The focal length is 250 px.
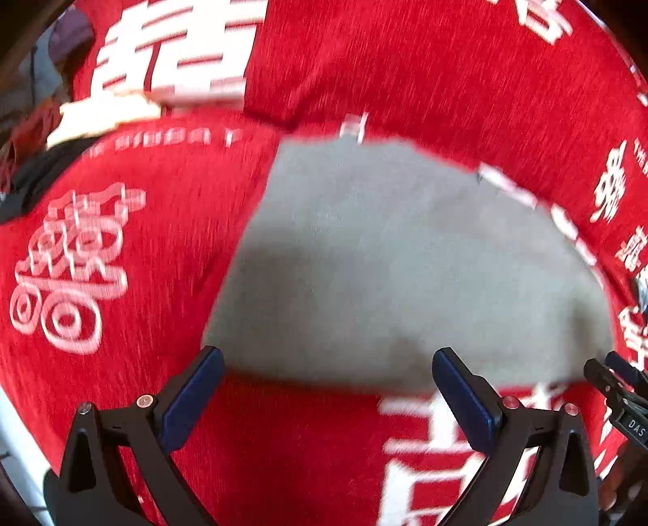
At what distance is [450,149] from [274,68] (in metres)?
0.282

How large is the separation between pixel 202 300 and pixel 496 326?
229 millimetres

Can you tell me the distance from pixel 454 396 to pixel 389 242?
0.417 feet

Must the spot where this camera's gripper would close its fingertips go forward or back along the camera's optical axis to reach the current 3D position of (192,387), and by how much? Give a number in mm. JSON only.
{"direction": "back", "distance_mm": 52}

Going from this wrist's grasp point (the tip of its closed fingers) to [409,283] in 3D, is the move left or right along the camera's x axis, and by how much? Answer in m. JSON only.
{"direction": "right", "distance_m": 0.058}

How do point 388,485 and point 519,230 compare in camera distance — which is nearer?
point 388,485

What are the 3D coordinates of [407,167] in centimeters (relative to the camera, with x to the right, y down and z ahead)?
(9.5, -12.5, 26.1)

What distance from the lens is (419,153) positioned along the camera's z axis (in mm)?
294

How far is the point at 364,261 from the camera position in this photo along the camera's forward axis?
173 millimetres

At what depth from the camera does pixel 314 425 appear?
119 millimetres

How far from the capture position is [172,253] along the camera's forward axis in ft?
0.587

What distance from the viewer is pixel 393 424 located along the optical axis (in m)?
0.122

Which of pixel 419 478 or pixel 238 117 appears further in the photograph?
pixel 238 117

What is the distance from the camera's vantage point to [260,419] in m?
0.118

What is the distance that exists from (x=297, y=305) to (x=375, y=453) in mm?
102

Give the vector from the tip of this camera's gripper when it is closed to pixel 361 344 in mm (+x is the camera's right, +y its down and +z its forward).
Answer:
(21, 7, 13)

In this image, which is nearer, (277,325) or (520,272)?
(277,325)

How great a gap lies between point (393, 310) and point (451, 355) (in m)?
0.062

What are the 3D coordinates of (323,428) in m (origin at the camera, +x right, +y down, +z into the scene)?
(-0.001, 0.084, 0.119)

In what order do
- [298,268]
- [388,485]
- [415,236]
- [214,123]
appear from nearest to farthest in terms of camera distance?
[388,485]
[298,268]
[415,236]
[214,123]

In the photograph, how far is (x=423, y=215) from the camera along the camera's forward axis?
0.214 meters

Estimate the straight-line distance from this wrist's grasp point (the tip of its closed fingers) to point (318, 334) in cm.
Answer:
1.4

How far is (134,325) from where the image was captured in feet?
0.461

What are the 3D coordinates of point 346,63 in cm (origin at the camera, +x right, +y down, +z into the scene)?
(2.6, -27.1, 23.5)

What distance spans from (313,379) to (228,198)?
191mm

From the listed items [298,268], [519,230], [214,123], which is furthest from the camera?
[214,123]

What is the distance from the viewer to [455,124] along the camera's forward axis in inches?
10.66
